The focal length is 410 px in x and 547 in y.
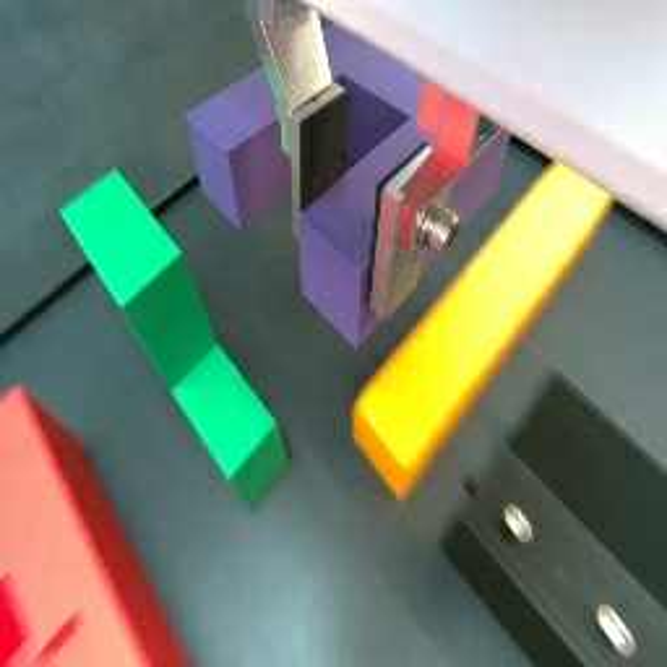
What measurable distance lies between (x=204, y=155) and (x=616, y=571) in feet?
0.82

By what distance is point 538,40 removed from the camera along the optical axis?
0.06m

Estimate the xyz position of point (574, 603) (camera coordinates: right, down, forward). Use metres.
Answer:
(0.119, 0.096, 0.194)

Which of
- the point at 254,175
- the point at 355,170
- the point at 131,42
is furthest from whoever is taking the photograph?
the point at 131,42

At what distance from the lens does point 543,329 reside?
26.4 centimetres

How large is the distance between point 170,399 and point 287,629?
0.413 ft

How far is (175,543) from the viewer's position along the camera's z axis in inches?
8.76

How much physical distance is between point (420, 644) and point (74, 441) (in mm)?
209

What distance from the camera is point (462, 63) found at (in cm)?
6.7

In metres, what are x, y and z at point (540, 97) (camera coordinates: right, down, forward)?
(0.032, -0.027, 0.060)

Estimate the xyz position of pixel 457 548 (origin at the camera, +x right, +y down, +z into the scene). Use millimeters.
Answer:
(62, 75, 192)

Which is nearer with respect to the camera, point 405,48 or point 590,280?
point 405,48

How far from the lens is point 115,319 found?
0.943 ft

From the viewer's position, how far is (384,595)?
0.21 metres

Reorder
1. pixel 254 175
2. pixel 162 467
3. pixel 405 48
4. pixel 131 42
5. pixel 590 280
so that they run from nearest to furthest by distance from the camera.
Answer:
1. pixel 405 48
2. pixel 254 175
3. pixel 162 467
4. pixel 590 280
5. pixel 131 42

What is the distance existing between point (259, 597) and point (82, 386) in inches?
6.22

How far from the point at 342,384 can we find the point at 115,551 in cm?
13.9

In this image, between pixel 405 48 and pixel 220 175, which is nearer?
pixel 405 48

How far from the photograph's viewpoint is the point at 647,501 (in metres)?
0.19

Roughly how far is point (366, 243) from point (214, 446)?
0.346 feet

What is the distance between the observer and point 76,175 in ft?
0.96

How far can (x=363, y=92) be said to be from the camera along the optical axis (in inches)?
7.93

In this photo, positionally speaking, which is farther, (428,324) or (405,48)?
(428,324)
